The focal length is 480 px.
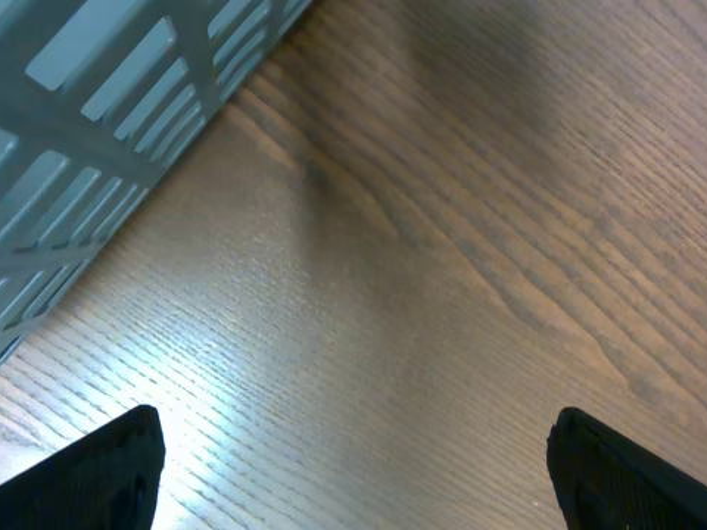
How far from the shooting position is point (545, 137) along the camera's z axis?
267 mm

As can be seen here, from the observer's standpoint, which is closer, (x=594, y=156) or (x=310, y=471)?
(x=310, y=471)

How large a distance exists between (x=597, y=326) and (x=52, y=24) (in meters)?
0.28

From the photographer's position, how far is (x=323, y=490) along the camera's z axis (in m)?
0.25

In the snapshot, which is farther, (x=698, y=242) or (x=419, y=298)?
(x=698, y=242)

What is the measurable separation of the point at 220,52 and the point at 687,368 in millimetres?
301

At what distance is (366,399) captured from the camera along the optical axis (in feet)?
0.83

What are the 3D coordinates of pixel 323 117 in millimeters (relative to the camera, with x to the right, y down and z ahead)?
(-16, -77, 250)

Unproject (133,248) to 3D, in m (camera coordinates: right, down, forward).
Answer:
(-0.110, -0.008, 0.237)

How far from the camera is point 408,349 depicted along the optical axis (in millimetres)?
257

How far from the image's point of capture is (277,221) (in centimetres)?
24.7

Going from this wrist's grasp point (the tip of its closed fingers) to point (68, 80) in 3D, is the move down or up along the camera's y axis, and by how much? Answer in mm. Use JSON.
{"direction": "up", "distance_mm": 70}

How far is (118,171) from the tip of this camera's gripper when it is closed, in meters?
0.12

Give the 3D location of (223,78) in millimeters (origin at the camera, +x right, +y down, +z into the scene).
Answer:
(-55, -78, 201)

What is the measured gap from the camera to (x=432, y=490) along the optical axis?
0.26 m

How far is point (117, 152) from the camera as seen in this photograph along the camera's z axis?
0.15m

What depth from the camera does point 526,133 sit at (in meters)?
0.27

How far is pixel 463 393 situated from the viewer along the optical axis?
10.27 inches

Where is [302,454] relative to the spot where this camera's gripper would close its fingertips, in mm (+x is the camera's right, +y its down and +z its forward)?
(-26, 65, 154)

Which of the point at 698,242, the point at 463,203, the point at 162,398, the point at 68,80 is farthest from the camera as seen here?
the point at 698,242

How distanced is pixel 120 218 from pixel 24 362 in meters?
0.09

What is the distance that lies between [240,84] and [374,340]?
14.9cm

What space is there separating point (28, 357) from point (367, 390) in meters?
0.17

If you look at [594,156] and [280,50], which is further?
[594,156]

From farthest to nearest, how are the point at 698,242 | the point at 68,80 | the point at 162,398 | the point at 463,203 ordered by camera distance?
the point at 698,242, the point at 463,203, the point at 162,398, the point at 68,80

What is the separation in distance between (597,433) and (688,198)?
0.26m

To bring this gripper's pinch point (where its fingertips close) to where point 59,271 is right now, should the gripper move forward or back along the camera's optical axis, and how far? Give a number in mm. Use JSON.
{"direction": "forward", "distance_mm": 88}
